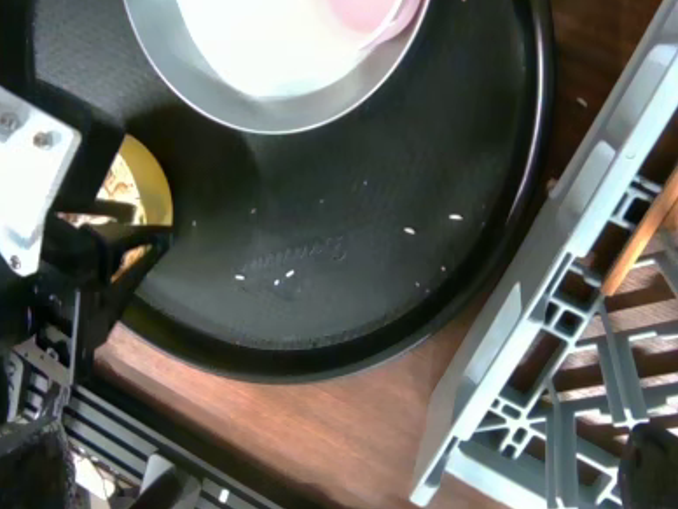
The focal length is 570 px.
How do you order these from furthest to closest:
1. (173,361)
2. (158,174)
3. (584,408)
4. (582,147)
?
1. (173,361)
2. (158,174)
3. (584,408)
4. (582,147)

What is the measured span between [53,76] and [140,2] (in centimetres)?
10.4

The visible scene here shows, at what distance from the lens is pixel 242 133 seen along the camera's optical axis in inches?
13.85

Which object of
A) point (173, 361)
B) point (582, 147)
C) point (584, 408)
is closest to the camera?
point (582, 147)

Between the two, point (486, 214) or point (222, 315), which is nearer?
point (486, 214)

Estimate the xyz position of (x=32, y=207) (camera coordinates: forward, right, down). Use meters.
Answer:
(0.235, -0.128, -0.020)

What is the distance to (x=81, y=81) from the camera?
0.381 meters

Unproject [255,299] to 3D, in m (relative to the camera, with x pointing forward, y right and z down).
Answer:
(0.384, -0.056, 0.031)

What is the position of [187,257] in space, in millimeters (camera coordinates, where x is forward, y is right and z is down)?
(393, -105, 2)

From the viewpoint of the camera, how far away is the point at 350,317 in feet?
1.191

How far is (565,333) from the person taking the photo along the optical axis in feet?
0.994

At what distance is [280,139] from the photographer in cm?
34.4

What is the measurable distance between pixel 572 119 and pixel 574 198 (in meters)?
0.073

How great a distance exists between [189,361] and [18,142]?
211mm

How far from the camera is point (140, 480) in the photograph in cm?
45.2

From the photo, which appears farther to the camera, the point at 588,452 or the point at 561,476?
the point at 588,452

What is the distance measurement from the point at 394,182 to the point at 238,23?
0.131 m

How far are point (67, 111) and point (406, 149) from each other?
6.87 inches

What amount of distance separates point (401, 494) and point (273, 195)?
0.222 meters

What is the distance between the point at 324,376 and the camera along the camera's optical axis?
0.365 meters

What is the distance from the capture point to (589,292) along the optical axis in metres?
0.297

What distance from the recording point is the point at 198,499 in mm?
435
